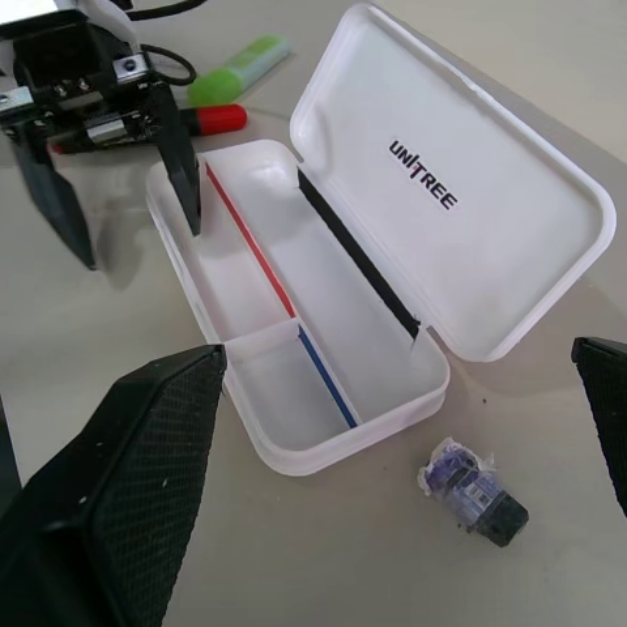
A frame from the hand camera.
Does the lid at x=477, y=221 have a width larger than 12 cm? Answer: No
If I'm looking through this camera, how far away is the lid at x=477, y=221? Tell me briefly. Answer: 22.3 cm, roughly.
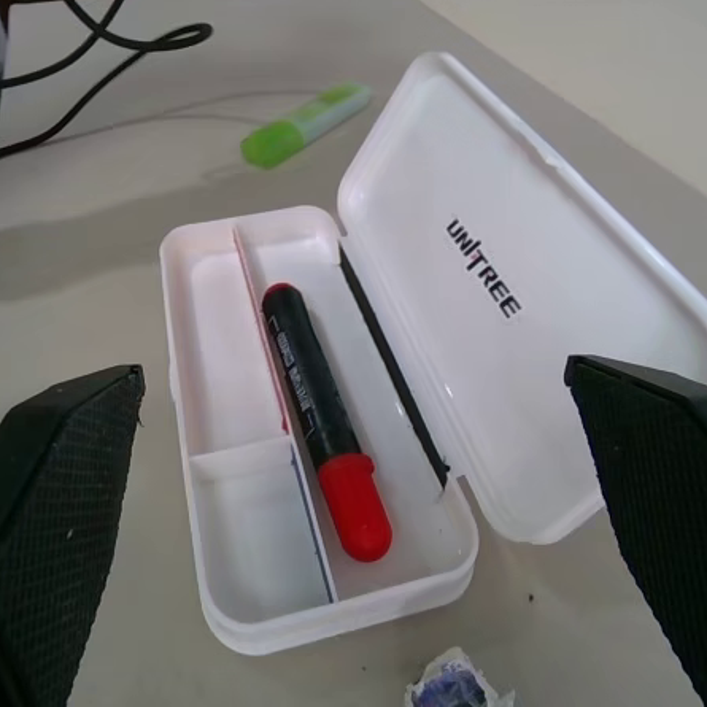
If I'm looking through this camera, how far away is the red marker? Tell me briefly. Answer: 21.3 cm, roughly.
